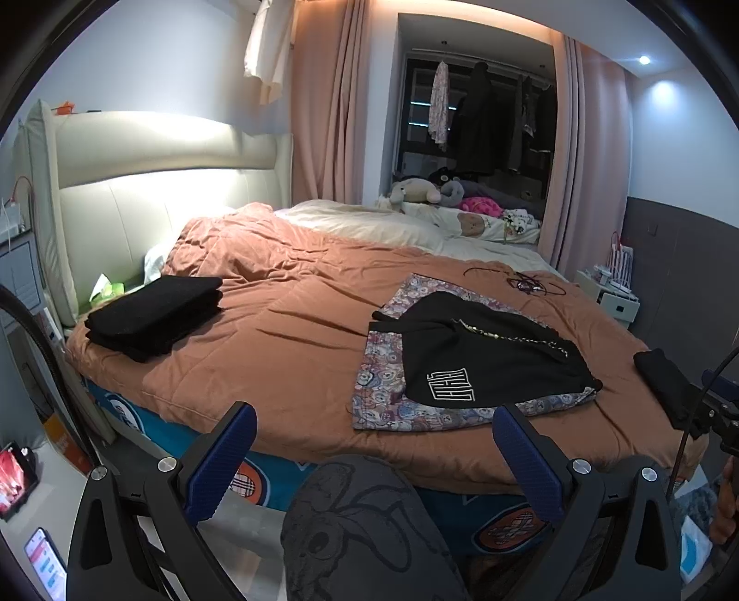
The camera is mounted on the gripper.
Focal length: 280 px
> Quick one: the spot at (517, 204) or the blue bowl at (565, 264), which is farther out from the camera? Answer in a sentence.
There isn't a blue bowl in this view.
> How far off is the orange bedspread at (276, 333) from whoever took this picture (centimeters)? Answer in a sentence.
I'd say 55.9 cm.
> Camera distance of the spot at (405, 138) (centimeters)? Answer in a sentence.
It's roughly 214.9 cm from the lens.
> Point to a white logo.
(450, 385)
> What's farther from the viewpoint: the spot at (594, 276) or the spot at (466, 503)? Answer in a sentence.
The spot at (594, 276) is further away.
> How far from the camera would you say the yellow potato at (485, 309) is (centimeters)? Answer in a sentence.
I don't see a yellow potato.
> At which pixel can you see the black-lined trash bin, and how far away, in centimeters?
This photo doesn't show any black-lined trash bin.
